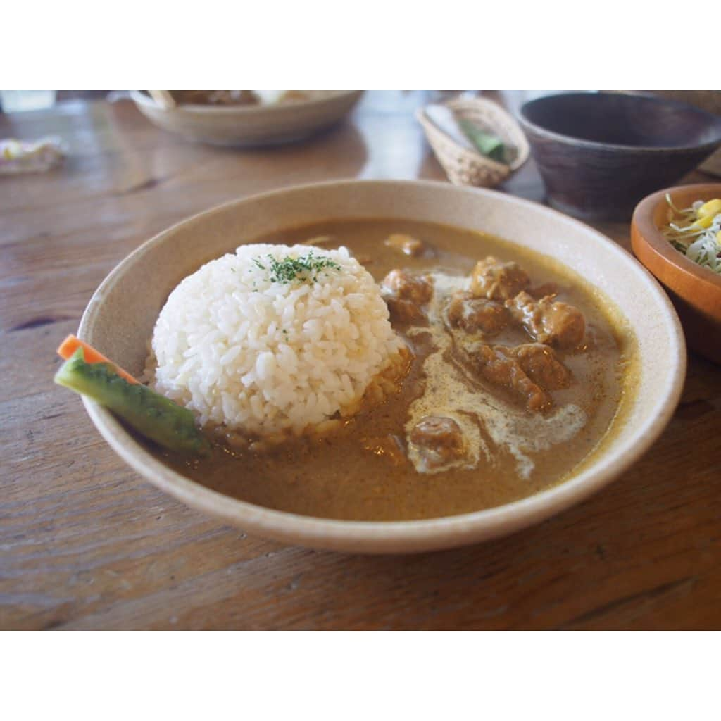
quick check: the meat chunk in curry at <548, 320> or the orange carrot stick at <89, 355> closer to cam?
the orange carrot stick
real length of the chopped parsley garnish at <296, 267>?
approximately 33 millimeters
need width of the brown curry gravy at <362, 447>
approximately 149 millimeters
